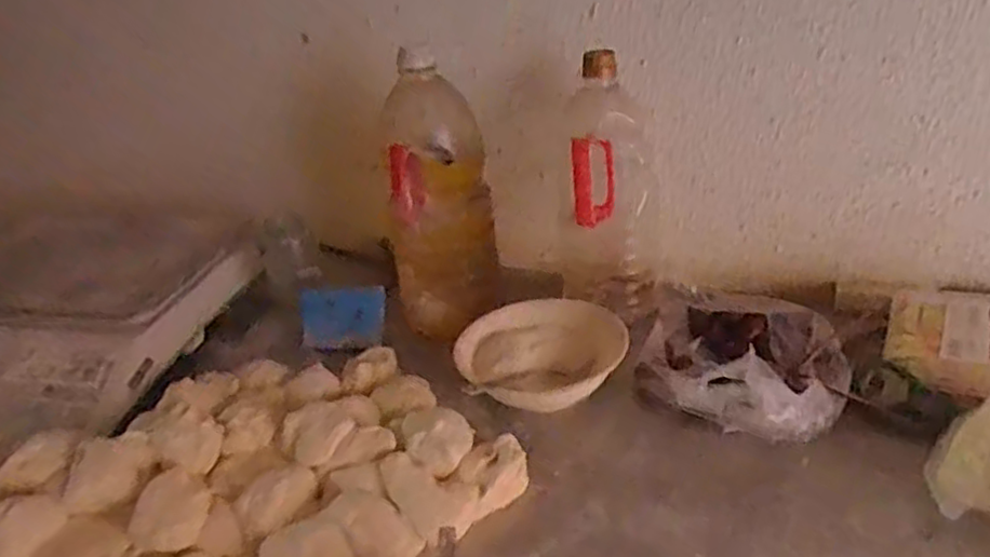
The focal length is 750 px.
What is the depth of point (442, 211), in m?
0.774
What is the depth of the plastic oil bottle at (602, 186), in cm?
82.8
